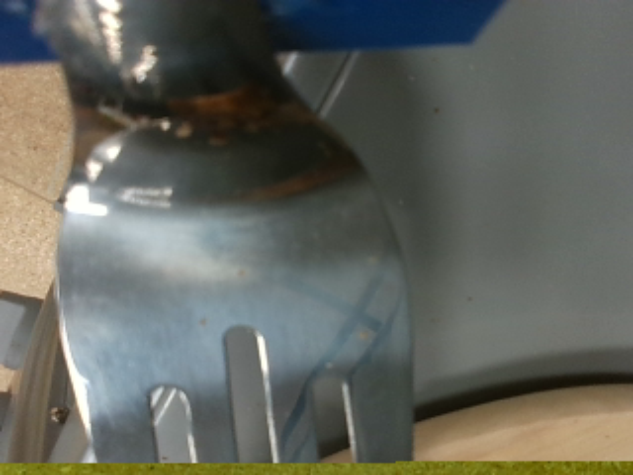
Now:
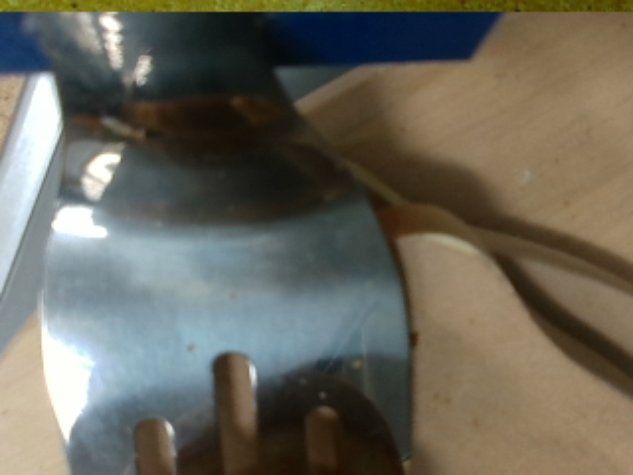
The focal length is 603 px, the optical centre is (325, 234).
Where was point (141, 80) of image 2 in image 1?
moved
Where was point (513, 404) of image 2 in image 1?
out of view
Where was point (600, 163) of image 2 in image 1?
out of view
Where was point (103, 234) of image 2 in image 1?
moved
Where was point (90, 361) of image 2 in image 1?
moved
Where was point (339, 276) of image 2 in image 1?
moved
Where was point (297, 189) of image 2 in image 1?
moved
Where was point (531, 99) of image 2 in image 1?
out of view
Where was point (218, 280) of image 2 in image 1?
moved
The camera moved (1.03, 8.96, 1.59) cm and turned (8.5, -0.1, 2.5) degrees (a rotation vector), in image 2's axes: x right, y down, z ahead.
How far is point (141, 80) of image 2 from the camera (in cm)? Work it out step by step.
Match in image 1: it moved, so can't triangulate
Estimated depth: about 7.7 cm
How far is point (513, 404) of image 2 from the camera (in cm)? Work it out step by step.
Match in image 1: out of view, so can't triangulate
Estimated depth: about 8.2 cm
